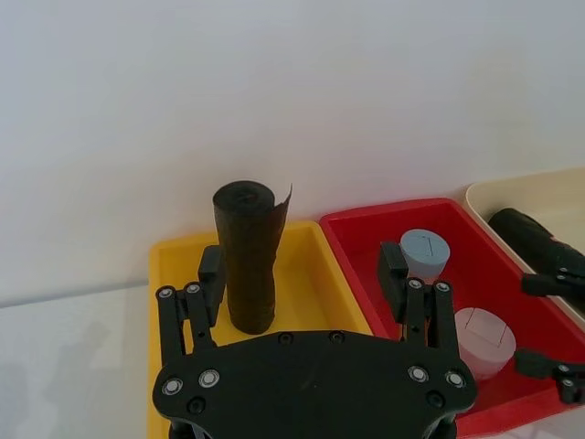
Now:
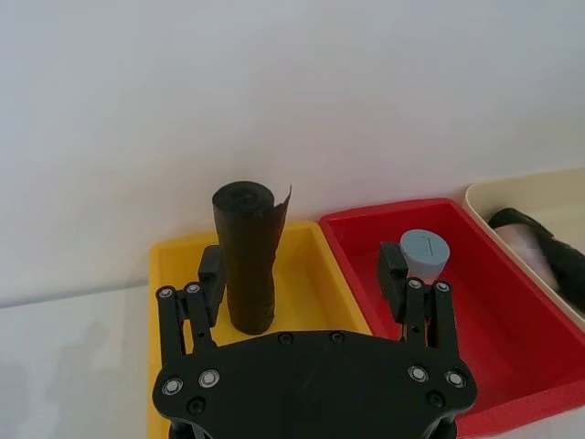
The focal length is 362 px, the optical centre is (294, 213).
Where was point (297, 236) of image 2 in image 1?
[298, 236]
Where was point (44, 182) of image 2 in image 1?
[44, 181]
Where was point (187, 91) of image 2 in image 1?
[188, 90]
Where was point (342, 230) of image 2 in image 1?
[342, 229]
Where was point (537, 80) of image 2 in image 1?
[538, 80]
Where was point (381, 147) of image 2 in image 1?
[382, 147]
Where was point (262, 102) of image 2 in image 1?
[263, 102]
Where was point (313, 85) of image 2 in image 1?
[314, 85]
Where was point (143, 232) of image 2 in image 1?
[143, 232]
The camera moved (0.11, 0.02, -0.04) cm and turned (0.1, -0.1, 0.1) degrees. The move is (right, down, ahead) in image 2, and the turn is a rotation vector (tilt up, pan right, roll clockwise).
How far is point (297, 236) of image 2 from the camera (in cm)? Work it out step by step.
Match in image 1: (298, 236)
Lens distortion: small
Without the rotation = (298, 236) rotated by (-0.1, 0.1, -0.1) degrees = (299, 237)
Disparity in x = 299 - 297 = 2 px, too small to triangulate
Depth ≈ 40.3 cm
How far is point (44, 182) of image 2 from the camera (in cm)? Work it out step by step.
Match in image 1: (44, 181)
Lens distortion: small
Without the rotation = (44, 181) rotated by (-0.1, 0.1, -0.1) degrees = (45, 182)
Disparity in x = 45 - 44 = 1 px, too small to triangulate
Depth ≈ 31.5 cm
